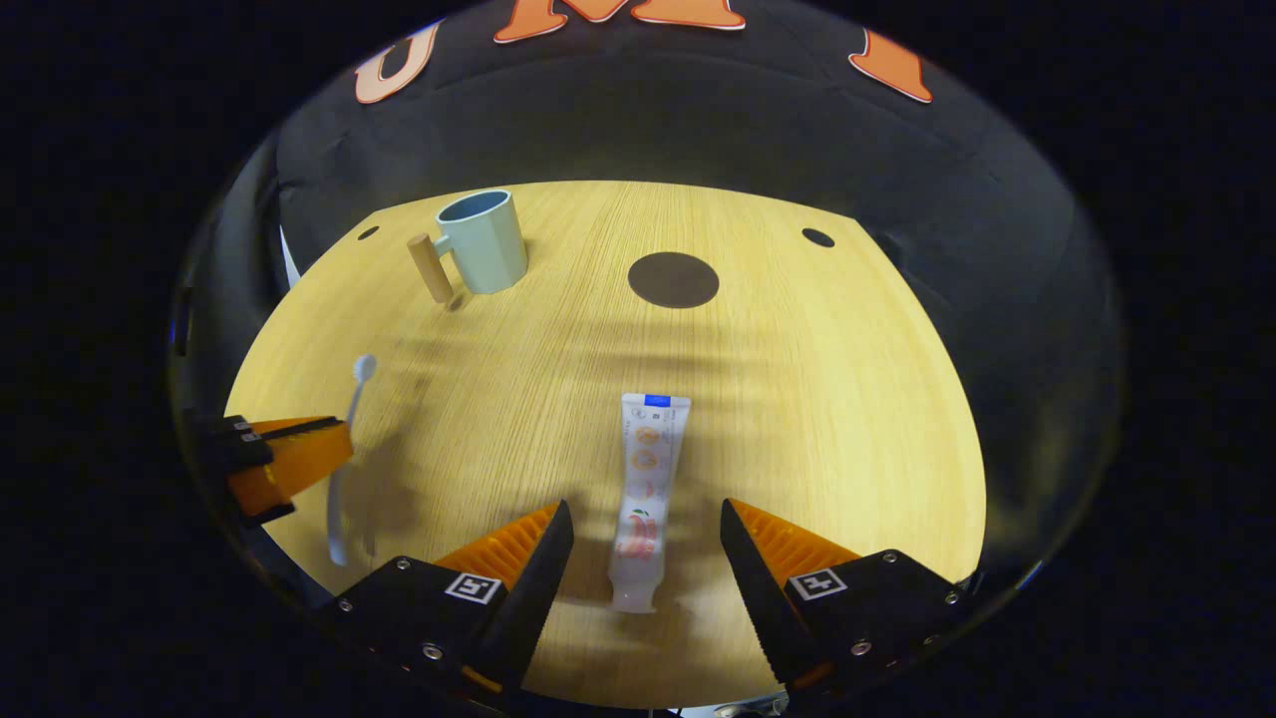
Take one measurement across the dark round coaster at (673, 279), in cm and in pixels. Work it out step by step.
Real size ≈ 9.7 cm
Edge pixels: (628, 280), (719, 280)
Size in pixels = 719 − 628 = 91 px
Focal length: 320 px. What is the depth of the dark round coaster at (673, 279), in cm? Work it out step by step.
Depth = focal length × real size ÷ size in pixels = 320 × 9.7 ÷ 91 = 34.1 cm
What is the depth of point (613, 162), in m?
0.454
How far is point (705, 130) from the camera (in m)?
0.371
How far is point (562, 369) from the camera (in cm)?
25.5
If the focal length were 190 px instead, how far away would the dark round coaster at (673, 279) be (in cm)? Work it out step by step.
Depth = focal length × real size ÷ size in pixels = 190 × 9.7 ÷ 91 = 20.3 cm
